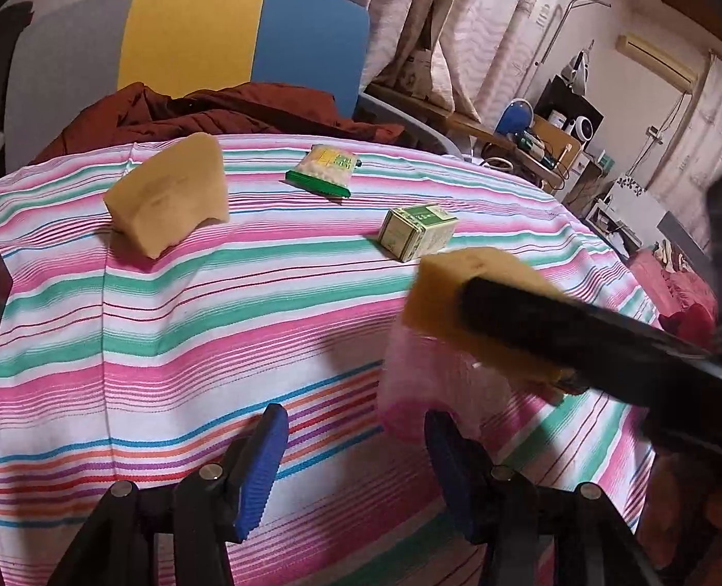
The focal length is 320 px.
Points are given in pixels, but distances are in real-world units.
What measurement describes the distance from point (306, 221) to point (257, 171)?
9.4cm

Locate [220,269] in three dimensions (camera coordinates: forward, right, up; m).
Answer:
(0.173, -0.082, 0.015)

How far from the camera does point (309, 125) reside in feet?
1.540

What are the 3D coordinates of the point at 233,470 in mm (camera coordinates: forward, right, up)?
(71, -35, -47)

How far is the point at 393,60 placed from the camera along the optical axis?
106.7cm

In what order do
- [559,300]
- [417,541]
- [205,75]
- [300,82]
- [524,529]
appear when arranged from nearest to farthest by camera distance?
[524,529] < [559,300] < [417,541] < [205,75] < [300,82]

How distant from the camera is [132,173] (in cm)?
15.0

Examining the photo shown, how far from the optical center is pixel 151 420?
104 millimetres

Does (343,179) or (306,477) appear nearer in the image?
(306,477)

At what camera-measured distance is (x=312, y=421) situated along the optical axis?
4.95 inches

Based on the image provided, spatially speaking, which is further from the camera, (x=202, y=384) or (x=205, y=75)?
(x=205, y=75)

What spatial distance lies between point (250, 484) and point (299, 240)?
0.565ft

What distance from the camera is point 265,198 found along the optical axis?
0.244 meters

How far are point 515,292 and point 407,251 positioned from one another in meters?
0.149

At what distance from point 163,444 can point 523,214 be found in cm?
53.2

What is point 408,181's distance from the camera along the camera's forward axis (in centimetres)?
37.5

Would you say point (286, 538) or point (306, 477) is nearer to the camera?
point (286, 538)

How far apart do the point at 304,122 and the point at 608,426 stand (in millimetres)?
561

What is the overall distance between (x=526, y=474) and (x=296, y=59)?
1038mm

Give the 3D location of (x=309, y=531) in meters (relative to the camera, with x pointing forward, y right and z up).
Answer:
(0.091, -0.019, -0.087)

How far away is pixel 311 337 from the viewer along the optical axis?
0.159 metres

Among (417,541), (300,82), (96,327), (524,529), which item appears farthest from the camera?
(300,82)

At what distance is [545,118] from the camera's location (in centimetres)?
184.7
